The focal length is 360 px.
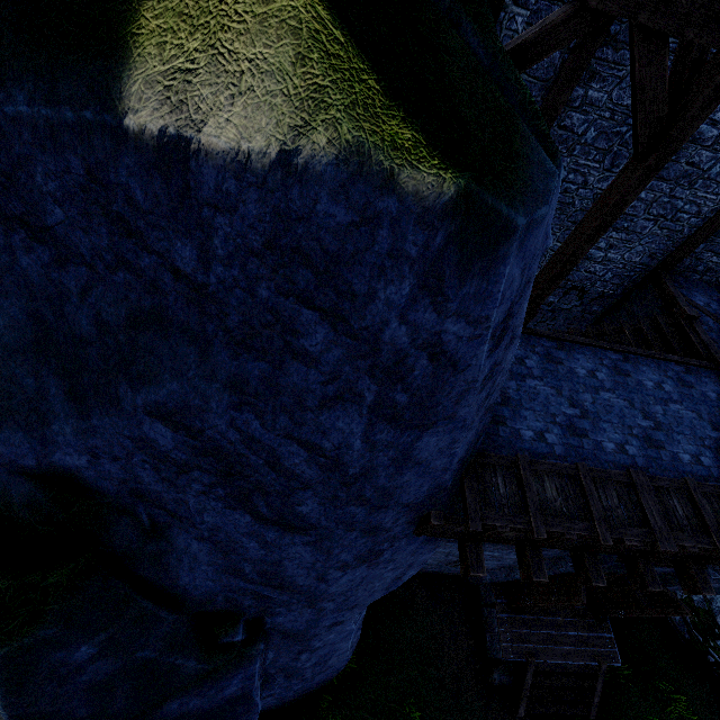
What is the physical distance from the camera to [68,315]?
3.00 meters

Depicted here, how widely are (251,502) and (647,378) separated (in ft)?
25.5

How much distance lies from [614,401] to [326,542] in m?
5.77

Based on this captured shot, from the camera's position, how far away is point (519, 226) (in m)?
2.75

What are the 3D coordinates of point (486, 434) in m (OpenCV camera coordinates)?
(1.98, 1.17, 5.63)

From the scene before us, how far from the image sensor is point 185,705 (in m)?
5.03

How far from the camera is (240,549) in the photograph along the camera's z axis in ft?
14.0

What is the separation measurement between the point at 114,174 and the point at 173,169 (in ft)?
1.50

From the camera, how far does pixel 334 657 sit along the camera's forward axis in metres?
7.06

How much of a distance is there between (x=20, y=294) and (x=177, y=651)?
4587mm

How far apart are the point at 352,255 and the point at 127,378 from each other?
2.22 m

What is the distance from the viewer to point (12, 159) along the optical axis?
96.8 inches

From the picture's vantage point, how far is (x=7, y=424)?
10.7 feet

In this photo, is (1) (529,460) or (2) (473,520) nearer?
(2) (473,520)

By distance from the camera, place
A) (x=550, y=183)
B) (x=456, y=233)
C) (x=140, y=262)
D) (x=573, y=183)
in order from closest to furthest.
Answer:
(x=456, y=233)
(x=140, y=262)
(x=550, y=183)
(x=573, y=183)

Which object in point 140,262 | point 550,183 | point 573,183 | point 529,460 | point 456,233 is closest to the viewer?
point 456,233

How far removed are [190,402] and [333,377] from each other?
1294mm

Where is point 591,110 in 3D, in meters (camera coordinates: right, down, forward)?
(4.45, -4.79, 6.93)

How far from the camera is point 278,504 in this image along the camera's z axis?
3900 millimetres

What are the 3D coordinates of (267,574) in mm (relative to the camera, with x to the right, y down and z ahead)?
(-1188, 2744, 4609)

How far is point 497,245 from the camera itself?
109 inches

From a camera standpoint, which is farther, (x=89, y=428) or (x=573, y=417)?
(x=573, y=417)
